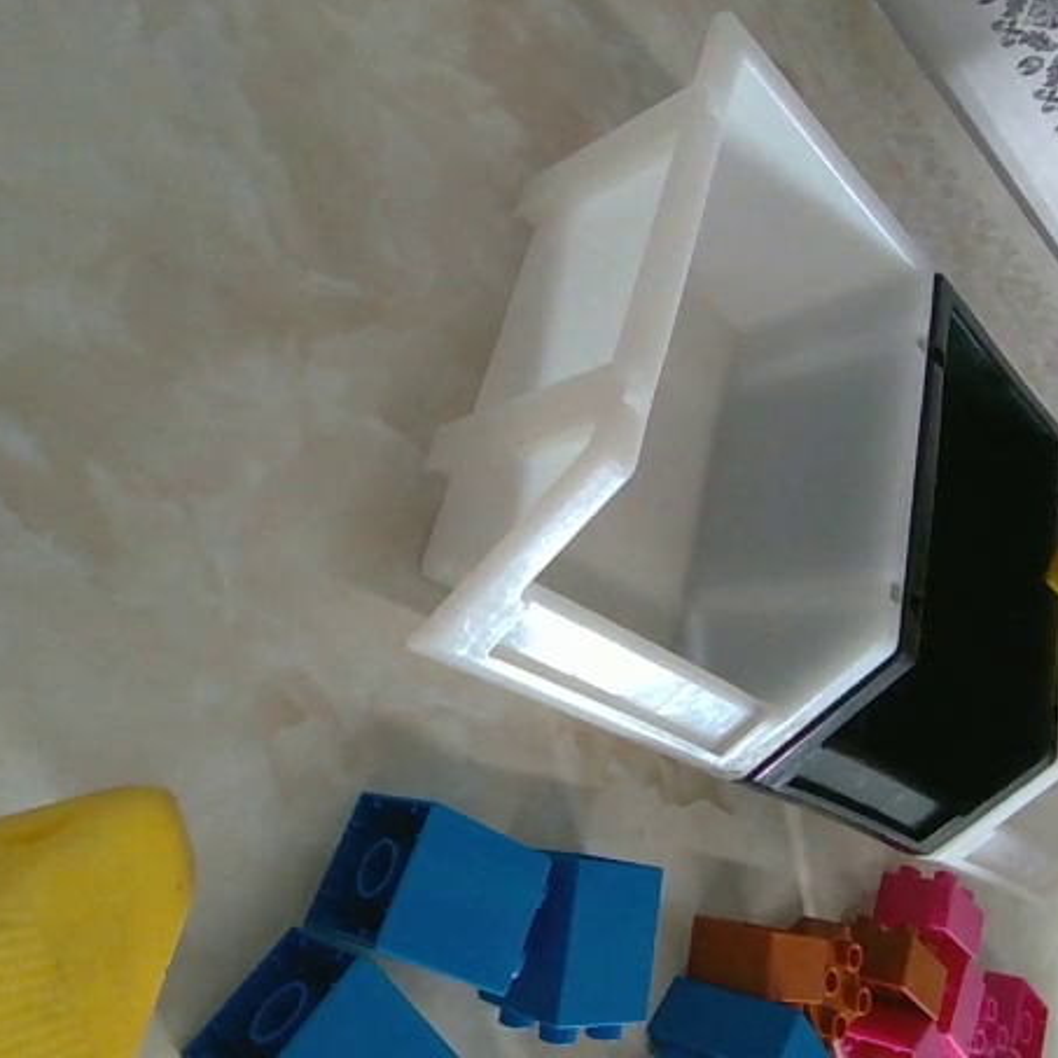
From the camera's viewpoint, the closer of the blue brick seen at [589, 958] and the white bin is the blue brick.
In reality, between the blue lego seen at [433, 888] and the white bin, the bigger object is the white bin.
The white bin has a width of 0.13 m.
